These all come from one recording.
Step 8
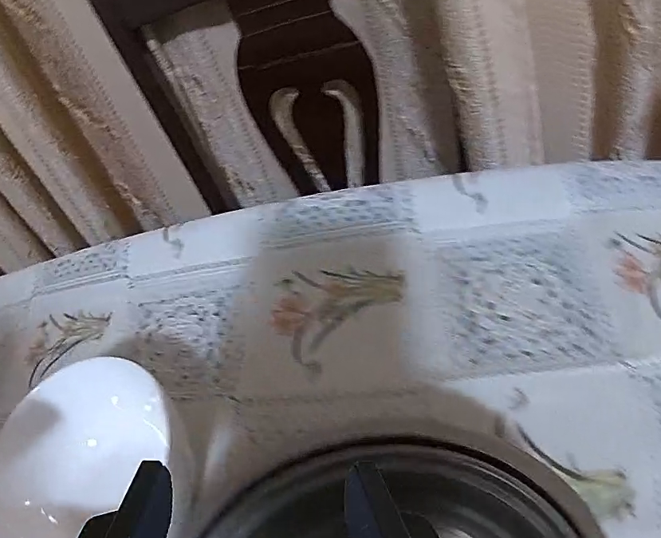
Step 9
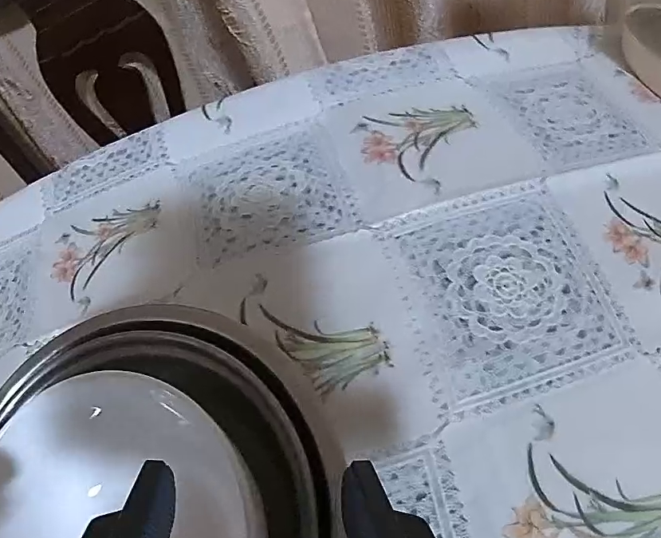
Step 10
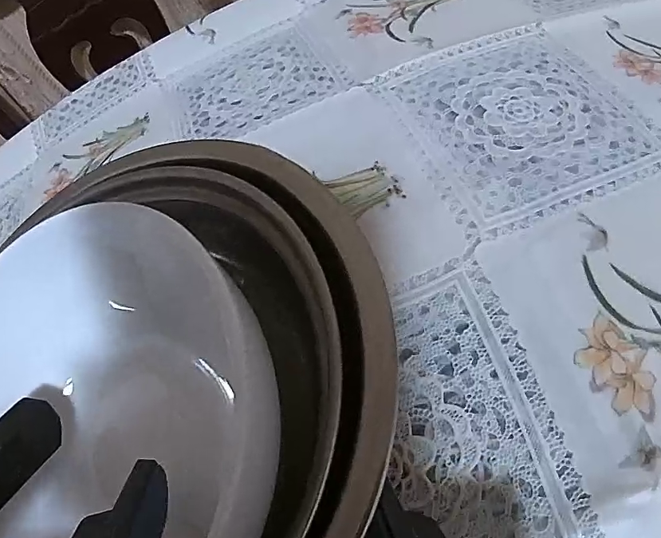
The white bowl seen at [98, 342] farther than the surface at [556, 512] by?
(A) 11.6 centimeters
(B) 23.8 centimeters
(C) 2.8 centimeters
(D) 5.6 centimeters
(C)
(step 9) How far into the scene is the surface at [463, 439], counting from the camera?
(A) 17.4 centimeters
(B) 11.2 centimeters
(A)
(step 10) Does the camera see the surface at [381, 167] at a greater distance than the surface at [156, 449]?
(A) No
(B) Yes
(B)
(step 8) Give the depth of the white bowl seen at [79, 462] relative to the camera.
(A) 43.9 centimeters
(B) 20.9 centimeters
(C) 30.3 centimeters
(B)
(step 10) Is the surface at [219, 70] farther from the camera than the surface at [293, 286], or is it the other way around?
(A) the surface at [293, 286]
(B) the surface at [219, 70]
(B)
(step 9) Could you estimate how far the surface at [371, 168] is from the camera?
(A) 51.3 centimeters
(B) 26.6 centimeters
(B)
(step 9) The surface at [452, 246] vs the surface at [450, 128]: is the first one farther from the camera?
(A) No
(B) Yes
(A)
